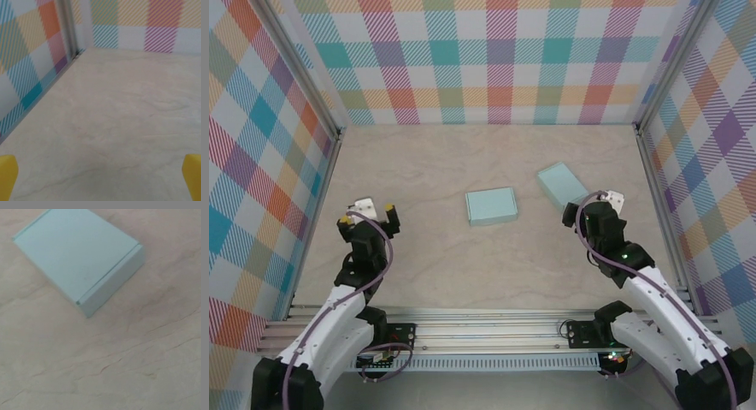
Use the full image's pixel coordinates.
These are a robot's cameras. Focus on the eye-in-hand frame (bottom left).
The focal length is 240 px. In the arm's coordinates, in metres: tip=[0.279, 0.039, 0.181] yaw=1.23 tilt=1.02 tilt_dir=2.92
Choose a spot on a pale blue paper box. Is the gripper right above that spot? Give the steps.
Pale blue paper box: pixel (76, 252)
Spot straight below the gripper: (143, 397)
Error right in the image ≈ -0.066 m
Error up in the image ≈ 0.158 m
Image right, in the arm's axes = (cos(yaw), sin(yaw)) = (cos(1.23), sin(1.23)) = (0.334, 0.942)
Image up, in the arm's axes = (-sin(yaw), cos(yaw)) = (-0.942, 0.334)
Move = error right · image right + error up · image up = -0.066 · (0.334, 0.942) + 0.158 · (-0.942, 0.334) = (-0.171, -0.009) m
Goal = tip + move = (0.279, 0.039) + (-0.171, -0.009) = (0.108, 0.030) m
Length of the move = √((-0.171)² + (-0.009)²) = 0.171 m
Lined up (within 0.02 m)? 0.171 ≥ 0.02, so no
